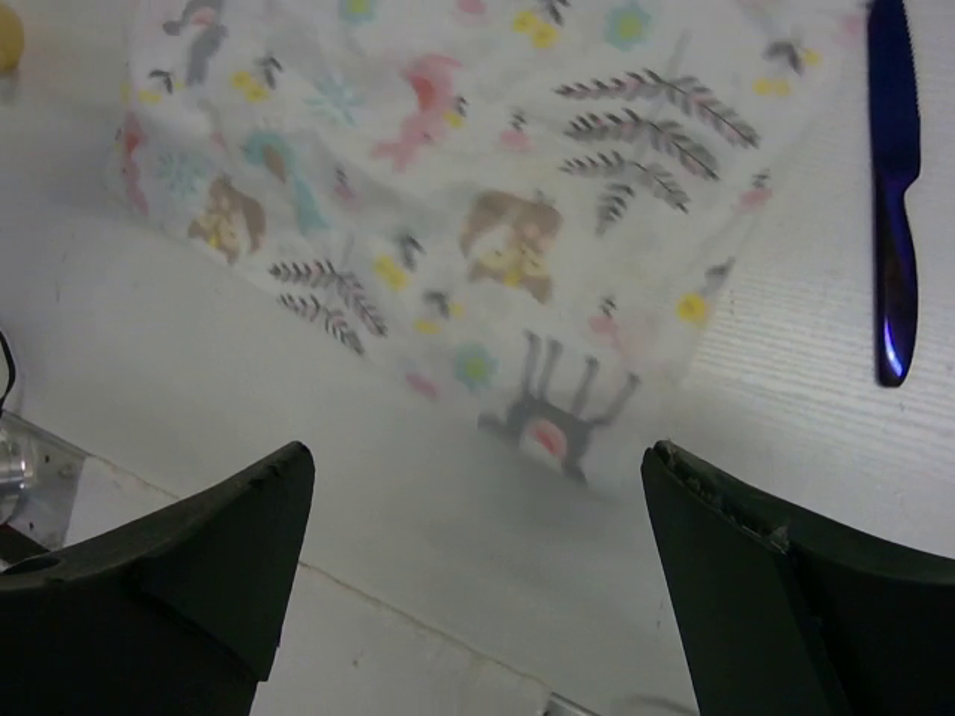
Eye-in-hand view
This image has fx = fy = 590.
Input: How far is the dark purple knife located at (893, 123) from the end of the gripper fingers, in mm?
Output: roughly 273mm
